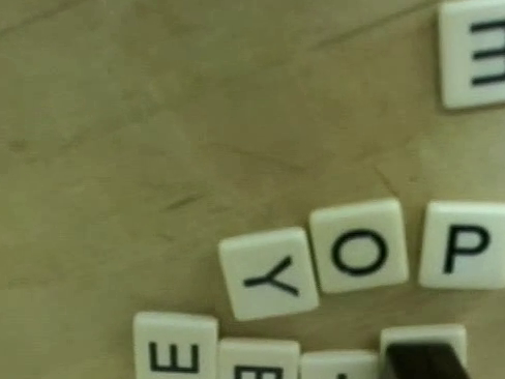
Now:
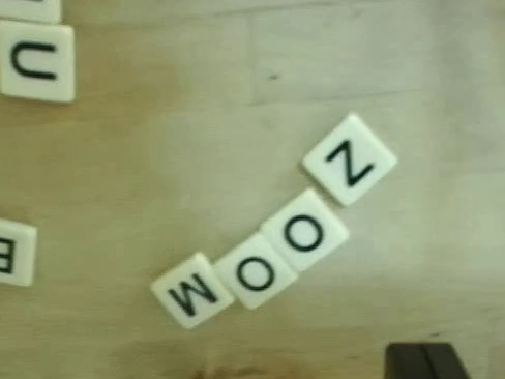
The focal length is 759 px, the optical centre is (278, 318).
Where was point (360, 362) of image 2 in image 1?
out of view
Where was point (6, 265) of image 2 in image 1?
out of view
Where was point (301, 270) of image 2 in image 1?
out of view
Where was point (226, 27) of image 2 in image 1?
out of view
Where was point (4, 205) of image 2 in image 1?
out of view
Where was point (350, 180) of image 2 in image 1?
out of view
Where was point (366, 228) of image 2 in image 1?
out of view
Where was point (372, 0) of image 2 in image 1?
out of view
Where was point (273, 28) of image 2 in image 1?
out of view
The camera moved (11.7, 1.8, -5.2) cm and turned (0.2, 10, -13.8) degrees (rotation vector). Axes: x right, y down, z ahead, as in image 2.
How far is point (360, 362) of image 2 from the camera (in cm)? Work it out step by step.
In image 1: out of view, so can't triangulate
Depth by eye: about 23.9 cm
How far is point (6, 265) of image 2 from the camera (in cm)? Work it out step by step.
In image 1: out of view, so can't triangulate
Depth by eye: about 21.9 cm
